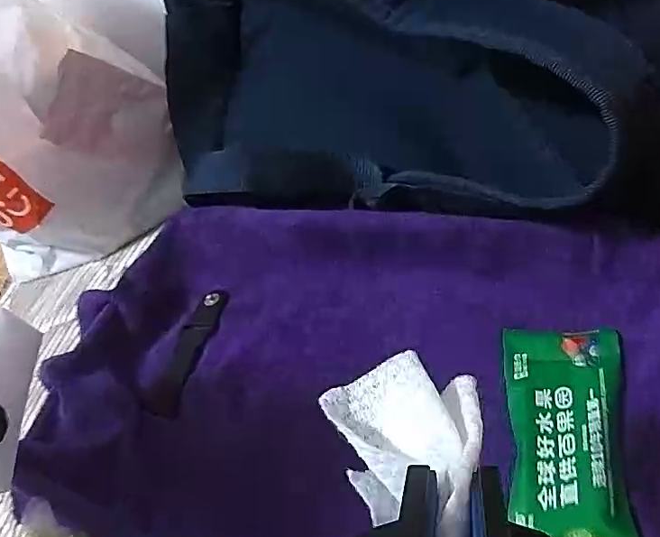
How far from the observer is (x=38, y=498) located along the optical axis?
247mm

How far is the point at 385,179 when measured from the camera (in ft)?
1.029

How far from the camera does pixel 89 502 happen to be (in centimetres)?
24.6

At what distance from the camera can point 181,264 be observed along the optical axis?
37.1 cm

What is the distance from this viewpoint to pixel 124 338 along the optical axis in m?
0.337

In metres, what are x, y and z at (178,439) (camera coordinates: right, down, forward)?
(-0.085, 0.089, 0.283)

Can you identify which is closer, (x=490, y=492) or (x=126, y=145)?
(x=490, y=492)

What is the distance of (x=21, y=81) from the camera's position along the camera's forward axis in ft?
1.126

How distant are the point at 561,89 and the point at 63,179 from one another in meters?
0.351

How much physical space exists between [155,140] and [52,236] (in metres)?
0.119

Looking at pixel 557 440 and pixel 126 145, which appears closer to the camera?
pixel 557 440

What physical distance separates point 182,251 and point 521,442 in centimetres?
25.5

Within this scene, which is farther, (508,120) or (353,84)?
(353,84)

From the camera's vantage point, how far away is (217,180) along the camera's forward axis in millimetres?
341

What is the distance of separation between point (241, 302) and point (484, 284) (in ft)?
0.494

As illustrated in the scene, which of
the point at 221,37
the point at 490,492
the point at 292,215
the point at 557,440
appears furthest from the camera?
the point at 221,37

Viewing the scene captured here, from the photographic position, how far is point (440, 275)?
0.294m

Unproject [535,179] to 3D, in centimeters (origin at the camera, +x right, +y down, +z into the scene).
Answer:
(10.5, -4.9, 27.4)

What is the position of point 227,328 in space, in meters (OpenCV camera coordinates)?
(-0.063, 0.035, 0.332)

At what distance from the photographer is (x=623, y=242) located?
0.776ft

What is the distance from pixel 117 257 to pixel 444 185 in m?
0.305

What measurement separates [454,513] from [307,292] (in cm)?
22.7

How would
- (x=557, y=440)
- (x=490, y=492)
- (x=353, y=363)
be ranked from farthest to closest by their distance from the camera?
(x=353, y=363), (x=557, y=440), (x=490, y=492)
